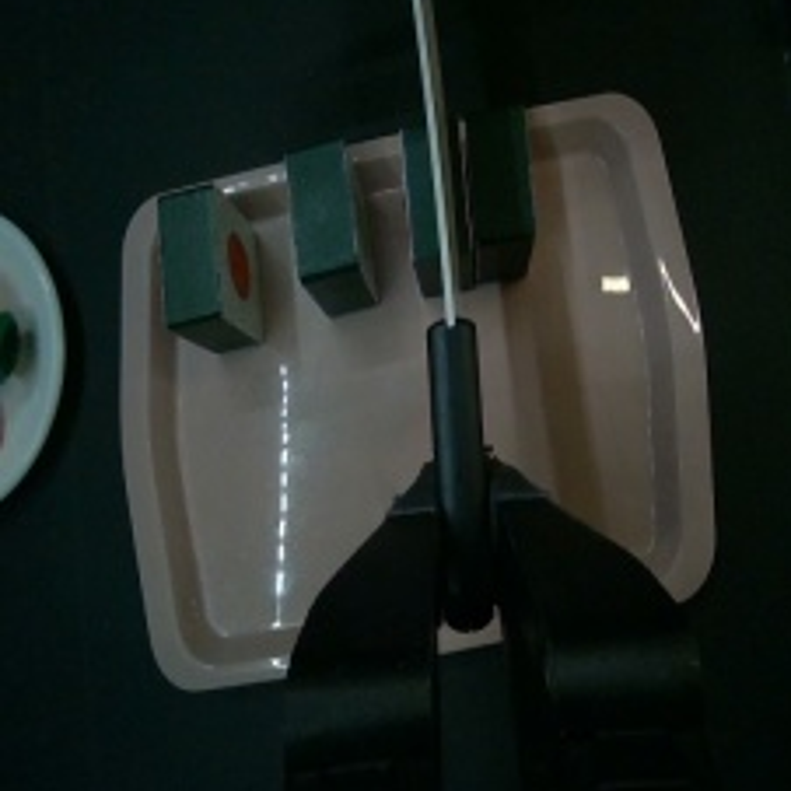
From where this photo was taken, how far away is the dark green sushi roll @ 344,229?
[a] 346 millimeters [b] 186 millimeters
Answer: b
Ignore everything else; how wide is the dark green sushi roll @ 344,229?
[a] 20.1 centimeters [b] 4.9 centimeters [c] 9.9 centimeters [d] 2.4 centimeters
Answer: d
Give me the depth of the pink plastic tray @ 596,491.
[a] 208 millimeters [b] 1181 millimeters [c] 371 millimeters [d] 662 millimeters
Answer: a
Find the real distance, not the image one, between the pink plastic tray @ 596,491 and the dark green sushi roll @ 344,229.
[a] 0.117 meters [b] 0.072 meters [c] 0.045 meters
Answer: a
